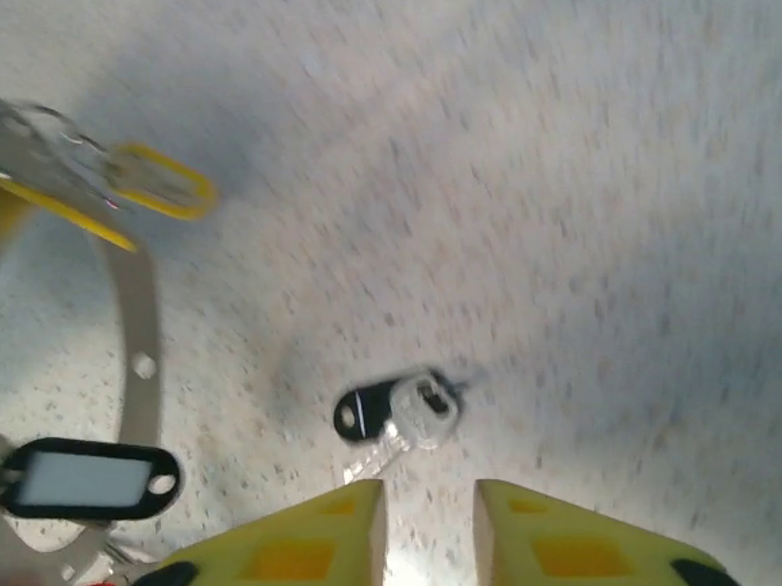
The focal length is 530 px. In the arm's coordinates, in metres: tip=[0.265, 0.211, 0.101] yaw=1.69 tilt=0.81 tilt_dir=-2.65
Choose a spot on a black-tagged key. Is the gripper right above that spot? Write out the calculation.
Black-tagged key: pixel (52, 477)
Going straight down, the gripper lands at: (530, 485)
Error right in the image ≈ -0.117 m
Error up in the image ≈ 0.005 m
Image right, in the arm's axes = (cos(yaw), sin(yaw)) = (cos(1.69), sin(1.69)) = (-0.119, 0.993)
Image up, in the arm's axes = (-sin(yaw), cos(yaw)) = (-0.993, -0.119)
Move = error right × image right + error up × image up = -0.117 × (-0.119, 0.993) + 0.005 × (-0.993, -0.119) = (0.009, -0.117) m
New position = tip + move = (0.265, 0.211) + (0.009, -0.117) = (0.274, 0.094) m
Length of the move = √(0.009² + (-0.117)²) = 0.117 m
Lined up (within 0.02 m)? 0.117 ≥ 0.02, so no
